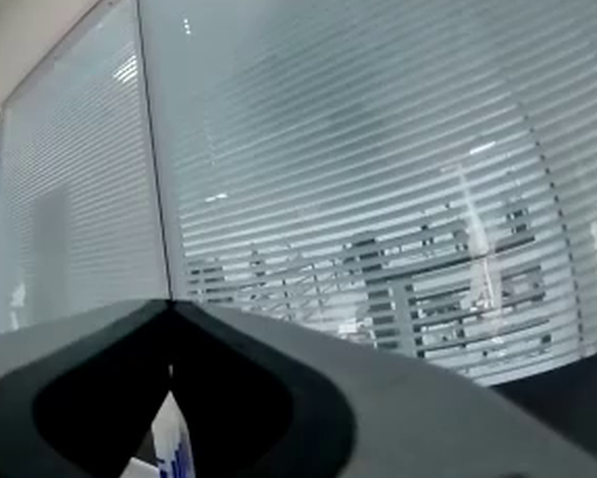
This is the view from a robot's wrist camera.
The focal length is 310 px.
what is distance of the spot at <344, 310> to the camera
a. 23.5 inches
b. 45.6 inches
a. 23.5 inches
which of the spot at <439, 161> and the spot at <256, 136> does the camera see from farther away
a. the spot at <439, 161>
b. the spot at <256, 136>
b. the spot at <256, 136>
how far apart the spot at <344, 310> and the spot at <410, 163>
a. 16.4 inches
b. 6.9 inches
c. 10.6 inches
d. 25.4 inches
c. 10.6 inches
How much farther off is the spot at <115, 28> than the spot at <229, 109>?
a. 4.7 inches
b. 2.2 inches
a. 4.7 inches
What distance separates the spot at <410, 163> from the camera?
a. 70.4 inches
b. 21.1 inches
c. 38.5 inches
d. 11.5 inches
b. 21.1 inches
